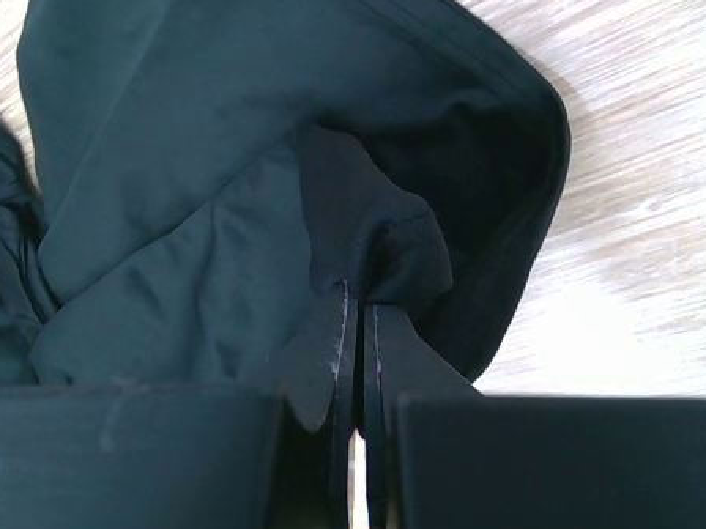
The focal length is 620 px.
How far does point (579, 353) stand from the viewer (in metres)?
0.24

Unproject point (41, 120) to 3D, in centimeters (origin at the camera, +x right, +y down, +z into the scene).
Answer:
(-16.5, -7.7, 32.6)

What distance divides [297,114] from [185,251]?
0.09 metres

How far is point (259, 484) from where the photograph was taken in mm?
37

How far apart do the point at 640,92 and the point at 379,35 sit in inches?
4.01

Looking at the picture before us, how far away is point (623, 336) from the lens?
0.23 m

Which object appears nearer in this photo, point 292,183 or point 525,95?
point 525,95

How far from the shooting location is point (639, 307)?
229mm

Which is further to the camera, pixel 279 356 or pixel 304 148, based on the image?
pixel 304 148

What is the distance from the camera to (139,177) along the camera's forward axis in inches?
12.06

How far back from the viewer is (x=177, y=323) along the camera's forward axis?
31.3 cm

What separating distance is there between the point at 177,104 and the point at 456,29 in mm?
138

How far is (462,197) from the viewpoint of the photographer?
0.24m

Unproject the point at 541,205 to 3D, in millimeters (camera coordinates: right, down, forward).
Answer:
(70, -22, 225)

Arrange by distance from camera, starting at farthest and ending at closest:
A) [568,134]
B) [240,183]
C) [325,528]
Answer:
[240,183]
[568,134]
[325,528]

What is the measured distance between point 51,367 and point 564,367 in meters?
0.28

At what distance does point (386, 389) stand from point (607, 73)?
17.6cm

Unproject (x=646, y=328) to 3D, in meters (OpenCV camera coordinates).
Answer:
(0.111, 0.024, 0.230)

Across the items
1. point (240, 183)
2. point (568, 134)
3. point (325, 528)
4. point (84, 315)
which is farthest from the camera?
point (84, 315)

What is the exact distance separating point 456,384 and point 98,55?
0.28 meters

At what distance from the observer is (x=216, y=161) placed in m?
0.29

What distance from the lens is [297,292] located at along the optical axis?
28.0 centimetres

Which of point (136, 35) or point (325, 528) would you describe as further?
point (136, 35)
